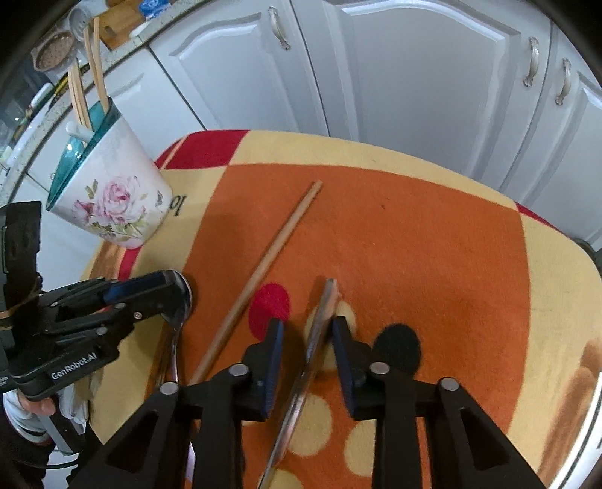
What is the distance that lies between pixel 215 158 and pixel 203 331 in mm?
185

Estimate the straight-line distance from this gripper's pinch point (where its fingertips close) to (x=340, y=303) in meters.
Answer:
0.026

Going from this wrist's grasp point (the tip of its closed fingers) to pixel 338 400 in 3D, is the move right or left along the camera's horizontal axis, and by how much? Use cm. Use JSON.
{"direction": "right", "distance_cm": 1.8}

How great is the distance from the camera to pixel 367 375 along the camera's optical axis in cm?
7.6

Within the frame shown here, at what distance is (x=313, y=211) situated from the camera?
0.159 metres

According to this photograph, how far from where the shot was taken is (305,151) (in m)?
0.187

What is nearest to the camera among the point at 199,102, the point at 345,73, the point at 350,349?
the point at 350,349

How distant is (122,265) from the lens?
204 mm

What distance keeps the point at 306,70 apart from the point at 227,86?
23.8 cm

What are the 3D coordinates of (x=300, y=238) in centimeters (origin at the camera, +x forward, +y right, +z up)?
(15.4, -0.1, 1.9)

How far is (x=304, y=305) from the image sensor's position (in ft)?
0.444

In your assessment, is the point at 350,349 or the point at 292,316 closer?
the point at 350,349

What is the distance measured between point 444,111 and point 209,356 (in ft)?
1.682

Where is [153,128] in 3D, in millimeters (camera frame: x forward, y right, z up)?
(485, -441, 409)

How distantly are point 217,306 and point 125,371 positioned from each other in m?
0.125

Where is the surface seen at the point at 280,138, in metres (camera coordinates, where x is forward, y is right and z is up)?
(0.205, -0.022, 0.127)

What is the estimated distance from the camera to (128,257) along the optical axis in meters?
0.205

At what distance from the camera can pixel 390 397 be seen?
63 mm

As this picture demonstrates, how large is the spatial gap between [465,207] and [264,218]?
148 mm

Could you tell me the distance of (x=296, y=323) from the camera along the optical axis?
13.2cm

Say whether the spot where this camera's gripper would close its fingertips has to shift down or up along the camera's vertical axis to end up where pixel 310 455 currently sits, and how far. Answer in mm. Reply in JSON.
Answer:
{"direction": "down", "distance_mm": 70}

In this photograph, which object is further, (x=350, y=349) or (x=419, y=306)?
(x=419, y=306)

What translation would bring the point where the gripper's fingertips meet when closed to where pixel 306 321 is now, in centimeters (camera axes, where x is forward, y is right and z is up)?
(0.2, 0.1, 0.5)

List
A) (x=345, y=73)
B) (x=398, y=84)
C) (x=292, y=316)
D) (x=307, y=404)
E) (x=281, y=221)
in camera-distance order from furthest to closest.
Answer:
1. (x=345, y=73)
2. (x=398, y=84)
3. (x=281, y=221)
4. (x=292, y=316)
5. (x=307, y=404)

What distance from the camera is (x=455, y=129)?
32.6cm

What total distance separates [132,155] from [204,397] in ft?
0.672

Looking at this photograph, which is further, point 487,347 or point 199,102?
point 199,102
